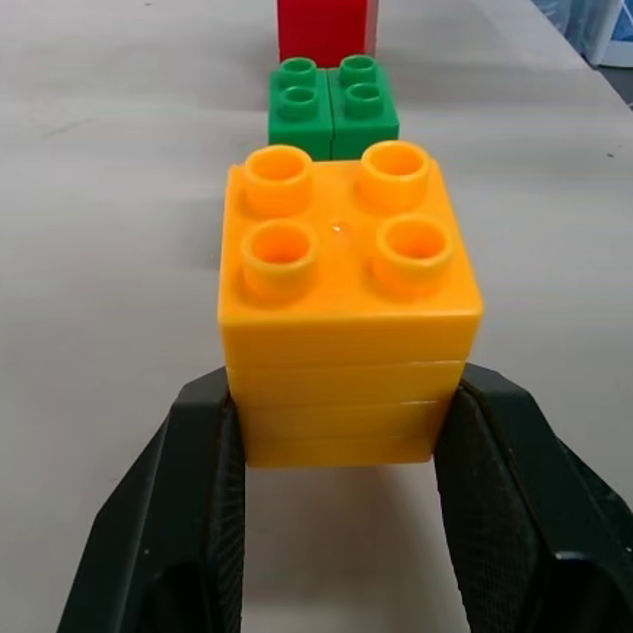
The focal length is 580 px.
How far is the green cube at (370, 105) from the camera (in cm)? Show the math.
Actual size ≈ 1.6 cm
Opposite edges: (333, 107), (394, 104)
Size in the image = √((394 − 333)² + (107 − 104)²) = 61 px
Distance from the camera = focal length × actual size ÷ size in the image = 580 × 1.6 ÷ 61 = 15.2 cm
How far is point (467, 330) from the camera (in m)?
0.073
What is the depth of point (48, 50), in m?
0.249
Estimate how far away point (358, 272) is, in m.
0.076
